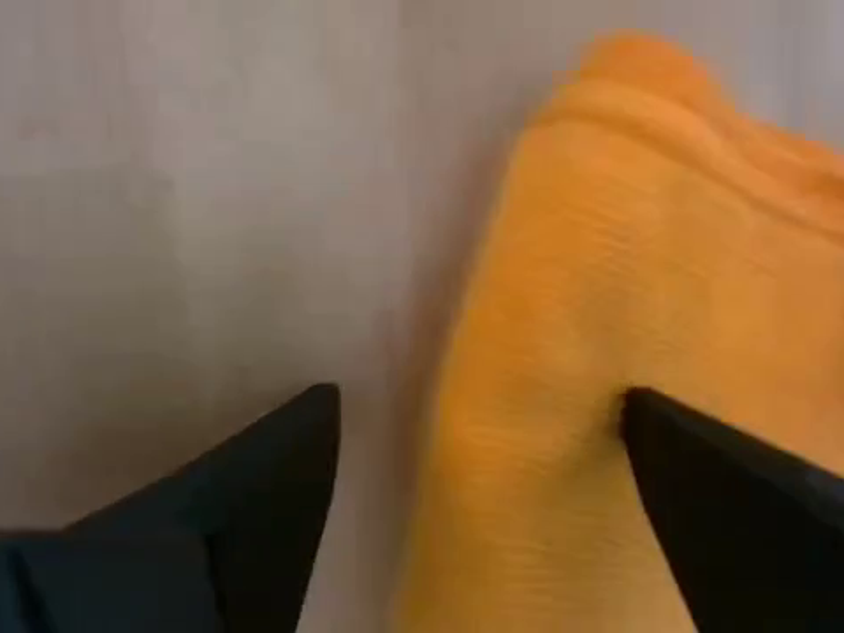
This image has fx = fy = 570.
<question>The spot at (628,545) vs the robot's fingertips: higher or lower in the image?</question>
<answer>lower</answer>
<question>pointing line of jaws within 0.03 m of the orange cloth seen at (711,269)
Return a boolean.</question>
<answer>false</answer>
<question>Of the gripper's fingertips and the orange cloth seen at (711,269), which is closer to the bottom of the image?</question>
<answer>the gripper's fingertips</answer>
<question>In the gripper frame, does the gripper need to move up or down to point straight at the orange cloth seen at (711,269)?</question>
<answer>up</answer>
